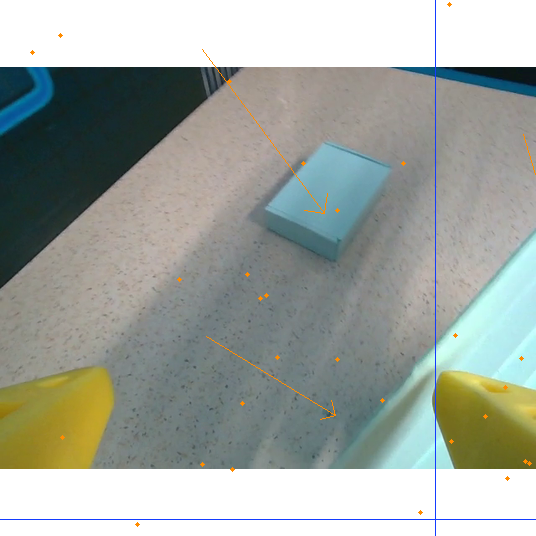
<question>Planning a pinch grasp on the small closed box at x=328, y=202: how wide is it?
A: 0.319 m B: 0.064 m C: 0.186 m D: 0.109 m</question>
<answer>D: 0.109 m</answer>
